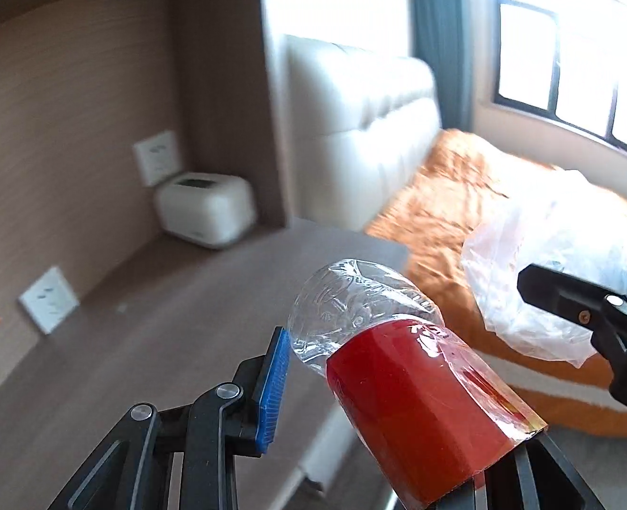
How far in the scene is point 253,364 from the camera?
3.91 inches

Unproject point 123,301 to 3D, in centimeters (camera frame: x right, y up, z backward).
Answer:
(-28.6, -6.6, -36.8)

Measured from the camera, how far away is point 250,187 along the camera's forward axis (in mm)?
467

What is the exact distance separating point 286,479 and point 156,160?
511mm

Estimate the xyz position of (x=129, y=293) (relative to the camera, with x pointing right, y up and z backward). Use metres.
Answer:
(-0.283, -0.055, -0.381)

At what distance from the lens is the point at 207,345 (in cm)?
30.3

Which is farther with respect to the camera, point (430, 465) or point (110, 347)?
point (110, 347)

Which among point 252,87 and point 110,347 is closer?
point 110,347

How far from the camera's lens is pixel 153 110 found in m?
0.413

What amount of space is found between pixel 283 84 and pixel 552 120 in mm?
2317

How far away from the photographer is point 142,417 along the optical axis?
0.223ft

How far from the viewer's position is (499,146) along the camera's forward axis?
5.984ft

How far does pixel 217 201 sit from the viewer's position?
412mm

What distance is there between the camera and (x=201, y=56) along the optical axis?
0.371 m

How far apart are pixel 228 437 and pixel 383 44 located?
162.4cm

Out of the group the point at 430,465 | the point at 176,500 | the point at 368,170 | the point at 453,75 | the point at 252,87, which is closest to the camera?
the point at 430,465

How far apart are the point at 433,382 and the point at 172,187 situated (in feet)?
1.622
